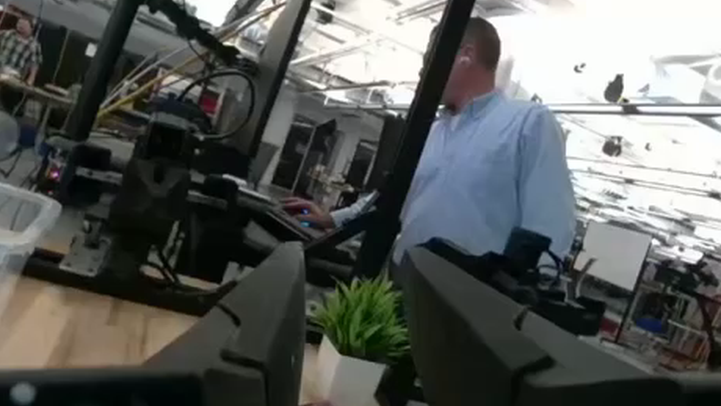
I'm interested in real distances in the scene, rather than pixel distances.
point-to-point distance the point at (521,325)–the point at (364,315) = 444 mm
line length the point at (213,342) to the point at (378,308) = 456 mm
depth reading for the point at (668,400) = 42 mm
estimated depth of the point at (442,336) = 85 mm
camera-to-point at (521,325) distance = 74 mm
